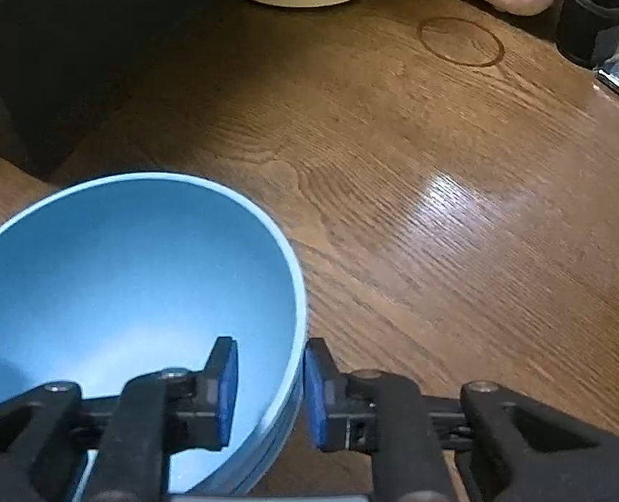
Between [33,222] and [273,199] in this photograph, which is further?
[273,199]

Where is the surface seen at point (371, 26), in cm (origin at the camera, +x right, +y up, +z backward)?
(5.6, 19.5, -43.2)

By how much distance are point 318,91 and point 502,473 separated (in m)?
0.344

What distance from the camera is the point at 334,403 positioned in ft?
0.336

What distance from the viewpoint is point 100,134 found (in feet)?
1.144

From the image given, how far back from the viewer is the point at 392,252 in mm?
302

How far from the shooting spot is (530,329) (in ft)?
0.909

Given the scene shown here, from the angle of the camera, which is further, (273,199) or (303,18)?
(303,18)

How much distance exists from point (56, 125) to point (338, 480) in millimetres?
272

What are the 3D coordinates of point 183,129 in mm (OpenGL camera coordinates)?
(-87, 84, -352)

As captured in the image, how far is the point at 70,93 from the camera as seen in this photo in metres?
0.308

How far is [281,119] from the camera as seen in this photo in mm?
360

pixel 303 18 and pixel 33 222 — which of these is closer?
pixel 33 222

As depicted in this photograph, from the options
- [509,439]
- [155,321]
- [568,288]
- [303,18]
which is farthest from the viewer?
[303,18]

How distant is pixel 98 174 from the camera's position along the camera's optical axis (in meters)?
0.328

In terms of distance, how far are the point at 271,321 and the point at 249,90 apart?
243mm

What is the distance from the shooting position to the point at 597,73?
409 millimetres

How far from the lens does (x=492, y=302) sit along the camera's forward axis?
0.286 m

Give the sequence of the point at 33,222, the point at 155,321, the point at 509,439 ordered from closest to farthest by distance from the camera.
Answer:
the point at 509,439 → the point at 33,222 → the point at 155,321

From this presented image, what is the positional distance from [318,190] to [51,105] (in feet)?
0.585

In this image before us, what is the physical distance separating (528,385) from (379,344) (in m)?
0.084

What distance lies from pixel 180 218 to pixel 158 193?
0.043 ft

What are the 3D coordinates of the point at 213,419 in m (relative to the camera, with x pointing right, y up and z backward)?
(-0.018, -0.032, -0.095)
